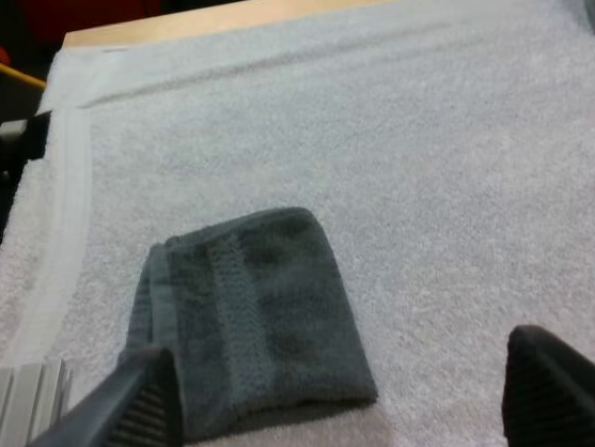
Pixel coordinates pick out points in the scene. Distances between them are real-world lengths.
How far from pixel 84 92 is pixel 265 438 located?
16.48 inches

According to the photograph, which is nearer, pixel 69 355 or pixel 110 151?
pixel 69 355

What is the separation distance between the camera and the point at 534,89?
54.6 centimetres

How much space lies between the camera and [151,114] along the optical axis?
1.982 feet

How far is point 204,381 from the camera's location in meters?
0.376

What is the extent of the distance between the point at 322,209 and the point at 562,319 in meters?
0.184

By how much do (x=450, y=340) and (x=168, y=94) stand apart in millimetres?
368

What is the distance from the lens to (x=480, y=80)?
0.564 metres

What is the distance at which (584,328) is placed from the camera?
1.271ft

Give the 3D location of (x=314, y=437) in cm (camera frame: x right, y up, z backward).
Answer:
(1.0, -12.0, -36.6)

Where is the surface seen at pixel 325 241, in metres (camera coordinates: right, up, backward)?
(0.019, -0.012, -0.440)

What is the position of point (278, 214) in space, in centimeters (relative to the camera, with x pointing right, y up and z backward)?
(-1.3, 0.6, -45.0)

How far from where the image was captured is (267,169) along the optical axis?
20.82 inches

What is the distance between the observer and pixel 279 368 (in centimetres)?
37.3

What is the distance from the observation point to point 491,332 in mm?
395

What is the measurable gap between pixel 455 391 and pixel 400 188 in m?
0.171

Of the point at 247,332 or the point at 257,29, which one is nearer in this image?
the point at 247,332

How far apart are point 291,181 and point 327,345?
0.172 m

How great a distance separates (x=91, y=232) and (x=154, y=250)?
0.265 feet

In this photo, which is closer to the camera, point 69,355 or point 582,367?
point 582,367

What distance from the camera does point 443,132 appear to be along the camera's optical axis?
0.527 m

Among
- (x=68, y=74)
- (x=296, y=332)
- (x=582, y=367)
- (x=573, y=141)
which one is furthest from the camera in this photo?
(x=68, y=74)

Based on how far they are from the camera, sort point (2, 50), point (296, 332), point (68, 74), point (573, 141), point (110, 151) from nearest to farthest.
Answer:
point (296, 332)
point (573, 141)
point (110, 151)
point (68, 74)
point (2, 50)
